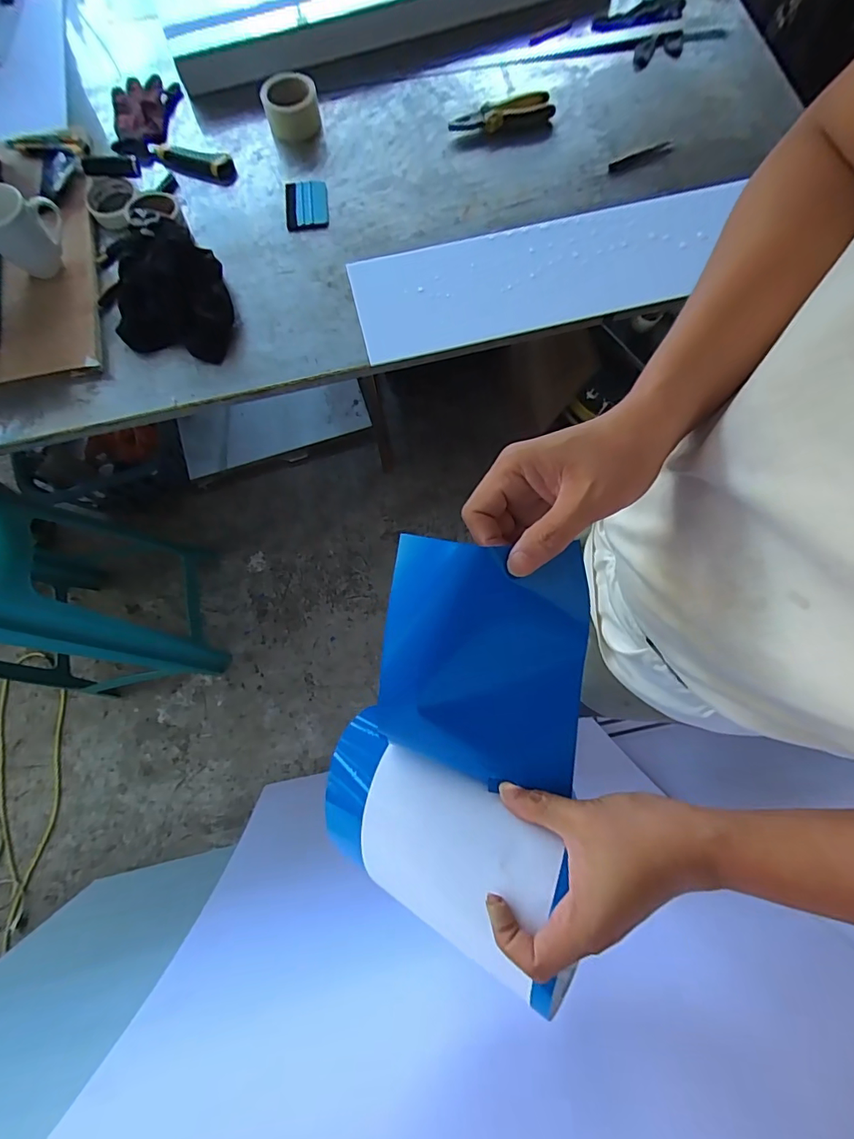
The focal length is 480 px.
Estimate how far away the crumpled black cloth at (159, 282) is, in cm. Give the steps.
Edges: (161, 217), (161, 351)
Actual size parallel to the image plane ≈ 21.2 cm
Size in the image = 351 − 217 = 134 px
Depth = focal length × actual size / size in the image = 480 × 21.2 / 134 = 75.9 cm
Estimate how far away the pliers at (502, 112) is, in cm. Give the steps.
Edges: (449, 130), (554, 104)
Actual size parallel to the image plane ≈ 19.6 cm
Size in the image = √((554 − 449)² + (130 − 104)²) = 108 px
Depth = focal length × actual size / size in the image = 480 × 19.6 / 108 = 87.1 cm
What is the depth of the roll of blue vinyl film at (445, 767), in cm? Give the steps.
Edges: (569, 545), (548, 1020)
Actual size parallel to the image plane ≈ 33.3 cm
Size in the image = √((569 − 548)² + (1020 − 545)²) = 475 px
Depth = focal length × actual size / size in the image = 480 × 33.3 / 475 = 33.7 cm
